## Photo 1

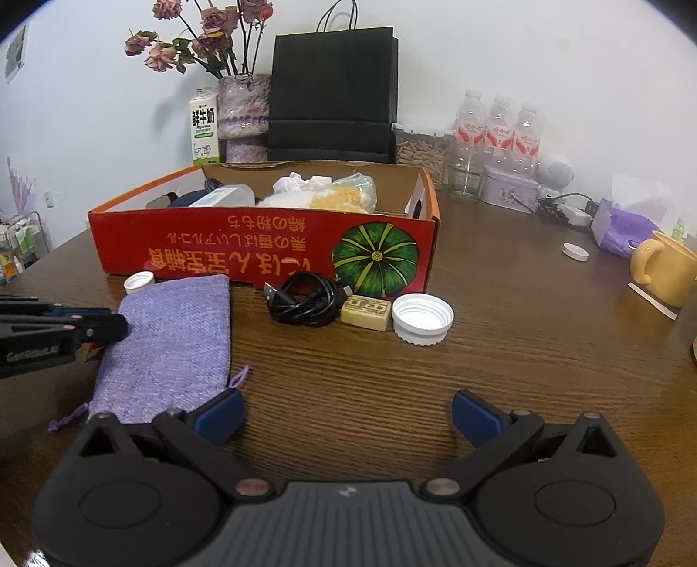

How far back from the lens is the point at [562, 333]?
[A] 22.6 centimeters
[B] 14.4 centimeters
A
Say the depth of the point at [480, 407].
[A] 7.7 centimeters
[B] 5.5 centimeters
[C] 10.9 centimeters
C
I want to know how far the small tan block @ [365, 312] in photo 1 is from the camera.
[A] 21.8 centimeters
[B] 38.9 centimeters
A
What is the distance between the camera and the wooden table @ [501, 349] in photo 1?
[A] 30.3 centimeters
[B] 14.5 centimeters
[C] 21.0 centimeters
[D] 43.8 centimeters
C
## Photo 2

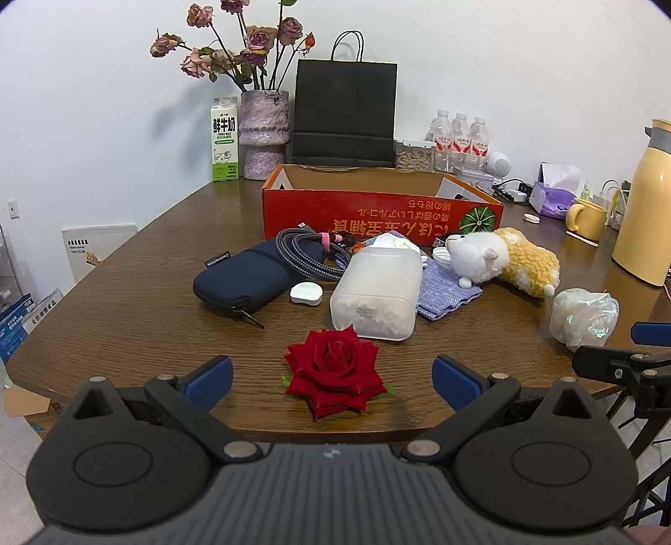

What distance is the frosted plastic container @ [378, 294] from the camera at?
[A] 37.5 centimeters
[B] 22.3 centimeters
B
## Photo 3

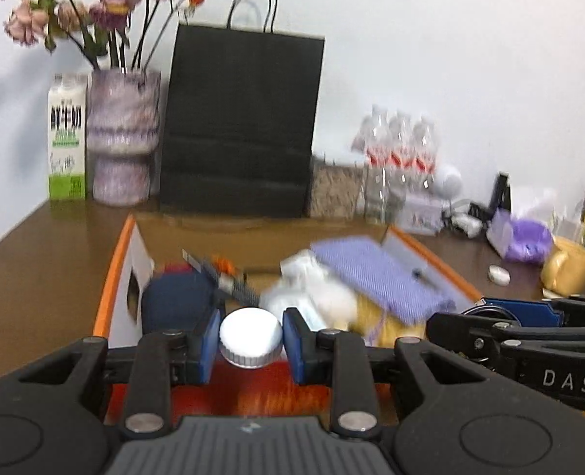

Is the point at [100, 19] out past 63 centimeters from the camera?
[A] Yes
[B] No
B
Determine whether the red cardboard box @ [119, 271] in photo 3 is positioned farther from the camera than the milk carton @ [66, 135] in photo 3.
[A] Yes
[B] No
B
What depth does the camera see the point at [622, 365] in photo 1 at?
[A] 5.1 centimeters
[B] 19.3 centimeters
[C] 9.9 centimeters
B
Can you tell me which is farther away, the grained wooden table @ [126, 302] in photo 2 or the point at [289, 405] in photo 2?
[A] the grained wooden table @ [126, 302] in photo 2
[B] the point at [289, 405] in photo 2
A
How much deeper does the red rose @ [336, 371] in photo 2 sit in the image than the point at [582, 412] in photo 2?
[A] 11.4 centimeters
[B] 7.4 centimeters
A
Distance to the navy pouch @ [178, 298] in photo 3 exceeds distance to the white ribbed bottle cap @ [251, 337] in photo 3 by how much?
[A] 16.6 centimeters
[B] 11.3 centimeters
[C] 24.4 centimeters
A
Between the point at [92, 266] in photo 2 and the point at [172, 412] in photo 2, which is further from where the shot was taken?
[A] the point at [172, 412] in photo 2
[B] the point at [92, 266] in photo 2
B
